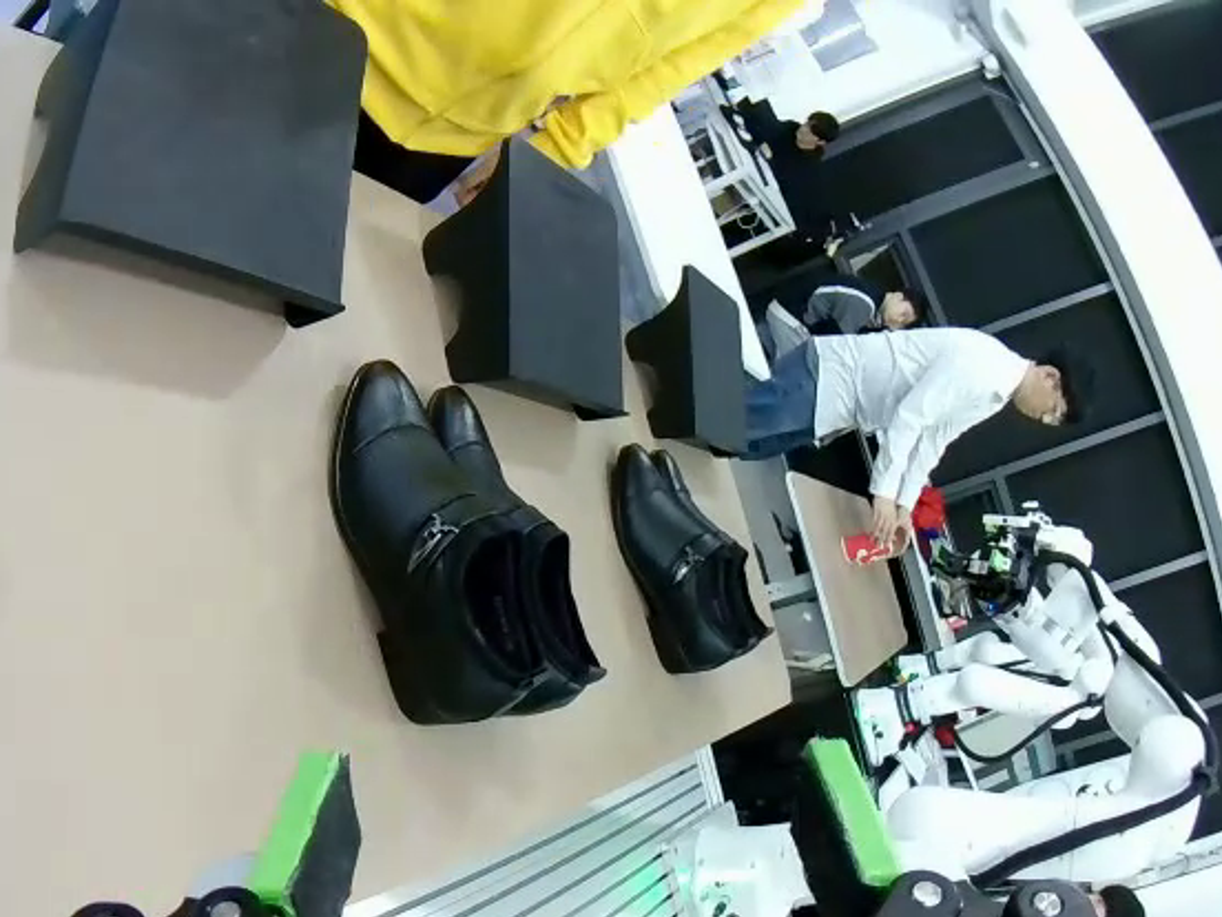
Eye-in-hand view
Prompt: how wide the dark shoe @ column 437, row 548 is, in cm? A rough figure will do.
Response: 11 centimetres

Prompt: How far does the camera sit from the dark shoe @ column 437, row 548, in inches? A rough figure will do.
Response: 20 inches

